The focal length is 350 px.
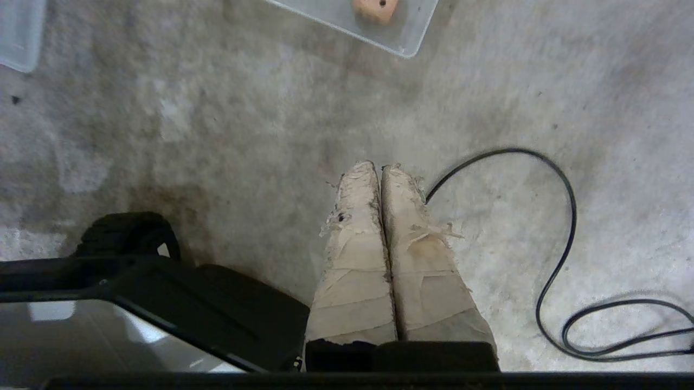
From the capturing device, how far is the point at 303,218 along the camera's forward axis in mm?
512

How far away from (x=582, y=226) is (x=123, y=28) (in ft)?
2.236

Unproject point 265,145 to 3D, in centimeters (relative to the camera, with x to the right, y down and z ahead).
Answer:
(-11.3, -7.3, 48.3)

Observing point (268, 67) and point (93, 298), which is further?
point (268, 67)

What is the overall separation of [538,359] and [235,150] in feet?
1.914

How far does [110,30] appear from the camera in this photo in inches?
17.67

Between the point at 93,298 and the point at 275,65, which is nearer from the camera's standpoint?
the point at 93,298

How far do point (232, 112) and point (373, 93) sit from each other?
0.631 feet

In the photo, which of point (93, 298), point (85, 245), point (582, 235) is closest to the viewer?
point (93, 298)

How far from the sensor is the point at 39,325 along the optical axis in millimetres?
285

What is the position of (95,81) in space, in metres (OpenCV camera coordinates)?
(-0.342, -0.159, 0.469)

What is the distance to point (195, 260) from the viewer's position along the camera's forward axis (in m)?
0.544

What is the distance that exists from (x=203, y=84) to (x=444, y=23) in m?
0.320

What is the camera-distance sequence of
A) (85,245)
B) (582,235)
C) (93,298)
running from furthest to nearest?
(582,235), (85,245), (93,298)

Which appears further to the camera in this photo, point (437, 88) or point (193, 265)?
point (193, 265)

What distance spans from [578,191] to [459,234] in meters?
0.173

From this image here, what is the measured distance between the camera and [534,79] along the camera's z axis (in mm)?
438

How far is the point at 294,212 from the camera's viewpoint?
0.510 meters

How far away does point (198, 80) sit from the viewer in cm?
46.2

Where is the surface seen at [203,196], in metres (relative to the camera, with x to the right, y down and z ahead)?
(-0.211, -0.002, 0.510)

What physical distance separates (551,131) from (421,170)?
177 mm

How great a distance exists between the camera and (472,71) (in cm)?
43.9

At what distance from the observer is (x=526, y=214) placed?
49.2 centimetres
